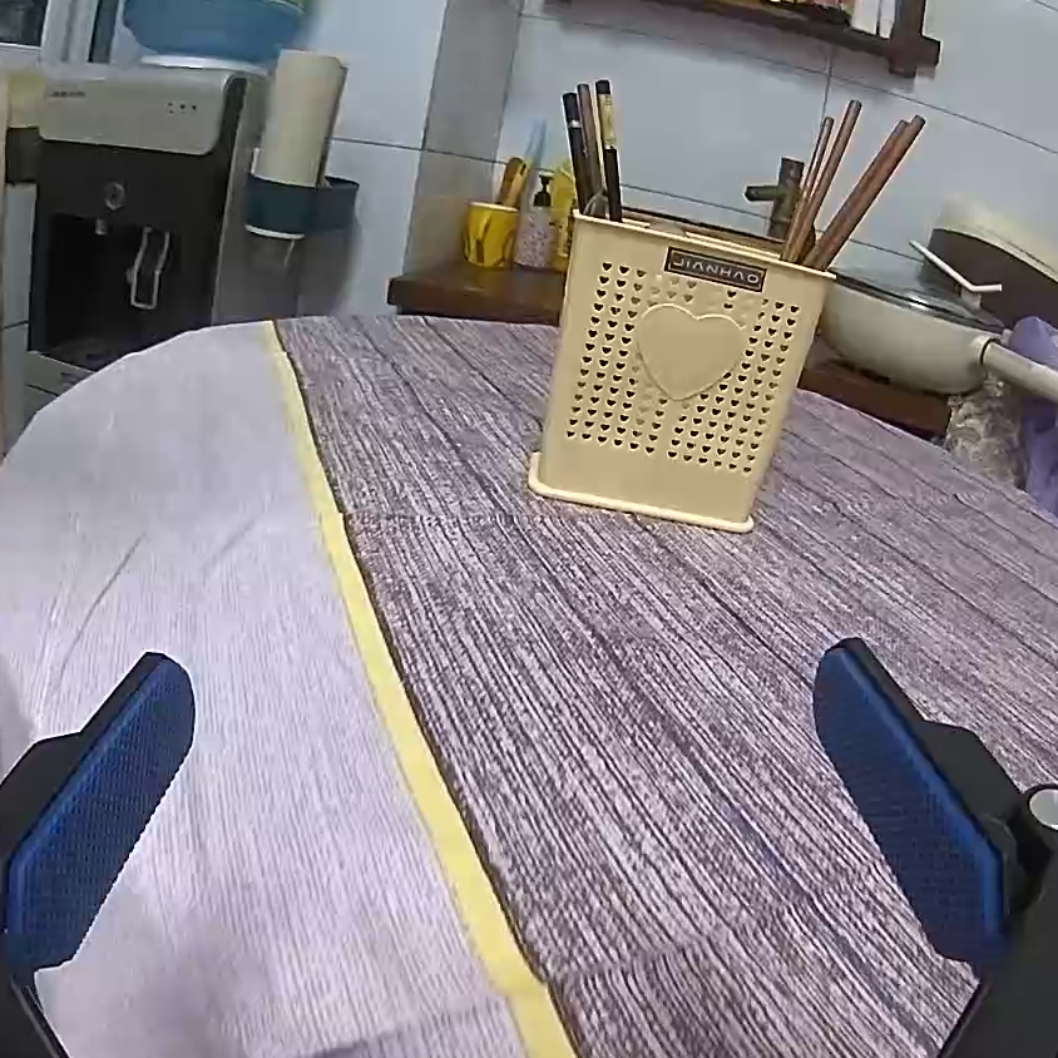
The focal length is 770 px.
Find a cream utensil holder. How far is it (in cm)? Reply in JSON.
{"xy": [683, 375], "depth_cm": 39.4}
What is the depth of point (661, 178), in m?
1.341
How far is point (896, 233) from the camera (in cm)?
126.3
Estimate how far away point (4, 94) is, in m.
0.794
